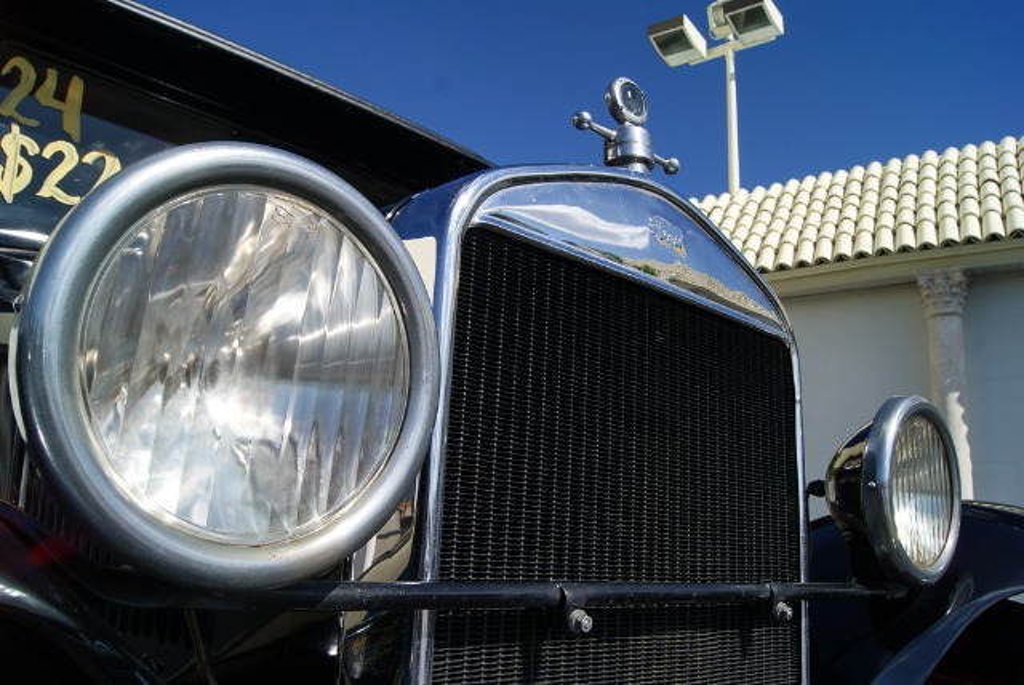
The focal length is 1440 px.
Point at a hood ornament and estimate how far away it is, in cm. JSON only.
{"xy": [628, 132], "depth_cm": 147.7}
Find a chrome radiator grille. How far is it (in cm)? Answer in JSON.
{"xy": [613, 472], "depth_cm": 122.3}
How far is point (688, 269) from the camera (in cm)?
135.1
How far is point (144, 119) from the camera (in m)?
1.291
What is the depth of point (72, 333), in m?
0.900
